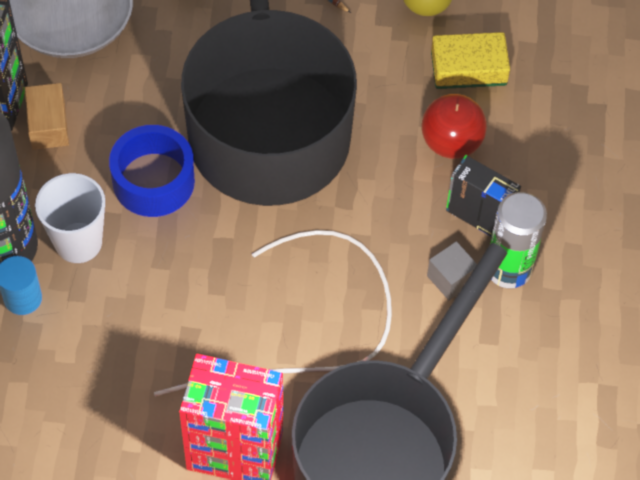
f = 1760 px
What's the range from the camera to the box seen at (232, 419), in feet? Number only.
5.7

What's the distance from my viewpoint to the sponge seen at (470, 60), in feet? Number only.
7.0

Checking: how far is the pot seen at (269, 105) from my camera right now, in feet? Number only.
7.0

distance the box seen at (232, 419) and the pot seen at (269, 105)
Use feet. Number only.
1.6

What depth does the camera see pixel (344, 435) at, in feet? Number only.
6.3

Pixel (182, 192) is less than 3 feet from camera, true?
no

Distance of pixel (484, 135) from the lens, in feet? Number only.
6.8

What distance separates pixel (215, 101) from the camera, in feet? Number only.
7.0

